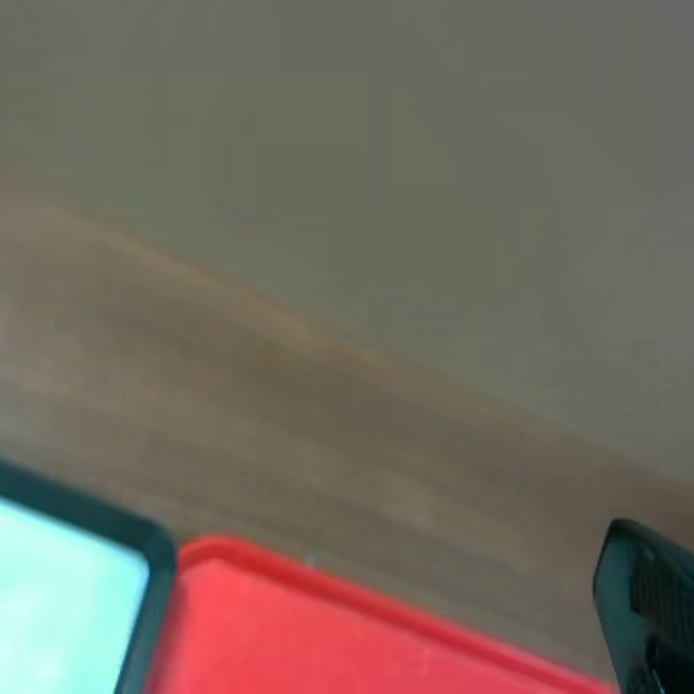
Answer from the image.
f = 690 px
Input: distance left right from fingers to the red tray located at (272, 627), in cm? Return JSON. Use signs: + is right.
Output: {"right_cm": 1.0}
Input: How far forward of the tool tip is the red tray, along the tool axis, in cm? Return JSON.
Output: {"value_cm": 25.7}
